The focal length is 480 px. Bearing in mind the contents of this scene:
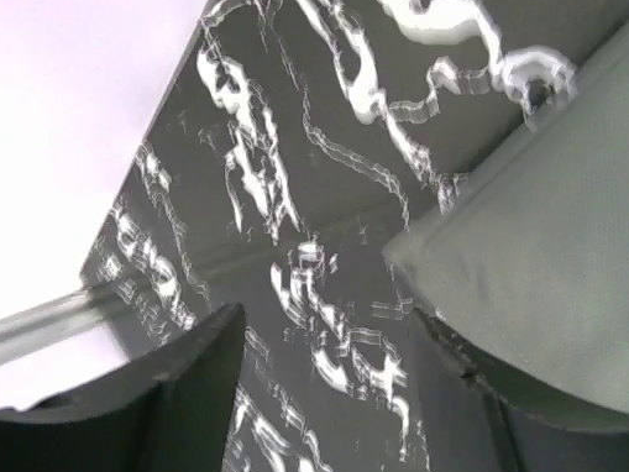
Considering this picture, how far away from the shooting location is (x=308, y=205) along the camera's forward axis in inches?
9.90

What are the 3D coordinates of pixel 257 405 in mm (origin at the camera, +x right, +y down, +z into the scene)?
(-39, 116, 324)

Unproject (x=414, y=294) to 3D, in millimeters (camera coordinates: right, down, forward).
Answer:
(47, 27, 222)

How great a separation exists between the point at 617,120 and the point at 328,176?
125mm

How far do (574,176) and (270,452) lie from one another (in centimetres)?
26.6

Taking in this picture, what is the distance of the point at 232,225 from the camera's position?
0.294 meters

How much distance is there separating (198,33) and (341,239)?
5.58 inches

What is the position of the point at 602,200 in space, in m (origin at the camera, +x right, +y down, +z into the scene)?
(0.100, -0.012, 0.163)

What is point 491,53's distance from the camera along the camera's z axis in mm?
176

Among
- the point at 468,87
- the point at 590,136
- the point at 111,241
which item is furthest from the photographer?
the point at 111,241

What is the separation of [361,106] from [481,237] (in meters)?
0.078

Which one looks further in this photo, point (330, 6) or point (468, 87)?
point (330, 6)

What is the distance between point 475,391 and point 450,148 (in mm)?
132

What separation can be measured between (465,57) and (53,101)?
0.214 meters

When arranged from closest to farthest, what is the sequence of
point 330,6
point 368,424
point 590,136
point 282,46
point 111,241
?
point 590,136
point 330,6
point 282,46
point 368,424
point 111,241

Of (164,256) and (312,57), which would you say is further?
(164,256)

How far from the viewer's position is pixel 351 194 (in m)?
0.232

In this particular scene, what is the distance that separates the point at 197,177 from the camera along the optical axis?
0.999 feet

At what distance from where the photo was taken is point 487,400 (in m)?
0.076

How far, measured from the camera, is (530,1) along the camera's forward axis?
16.4cm

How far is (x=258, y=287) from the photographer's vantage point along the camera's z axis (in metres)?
0.292

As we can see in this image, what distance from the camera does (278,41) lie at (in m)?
0.239

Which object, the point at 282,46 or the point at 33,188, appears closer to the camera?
the point at 282,46
